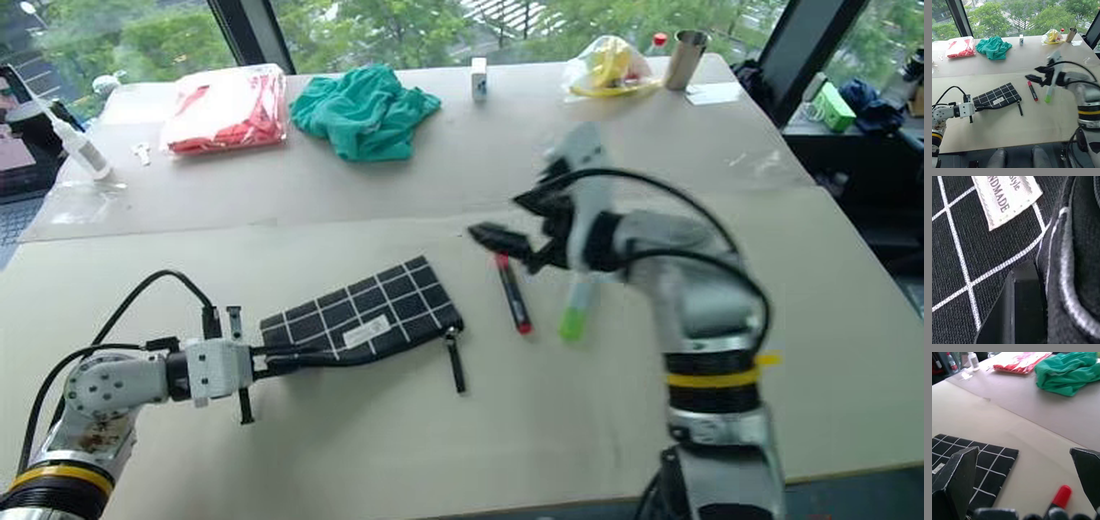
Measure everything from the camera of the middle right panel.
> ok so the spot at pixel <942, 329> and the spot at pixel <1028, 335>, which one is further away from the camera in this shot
The spot at pixel <942, 329>.
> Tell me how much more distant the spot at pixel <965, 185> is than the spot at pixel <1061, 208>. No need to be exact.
Approx. 8 cm.
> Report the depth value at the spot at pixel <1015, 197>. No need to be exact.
Approx. 12 cm.
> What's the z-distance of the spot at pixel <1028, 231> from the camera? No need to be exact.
Approx. 11 cm.
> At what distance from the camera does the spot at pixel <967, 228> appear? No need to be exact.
Approx. 13 cm.
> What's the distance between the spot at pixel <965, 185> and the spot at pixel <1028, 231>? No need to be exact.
Approx. 5 cm.
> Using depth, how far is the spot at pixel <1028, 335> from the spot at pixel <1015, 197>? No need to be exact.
Approx. 7 cm.
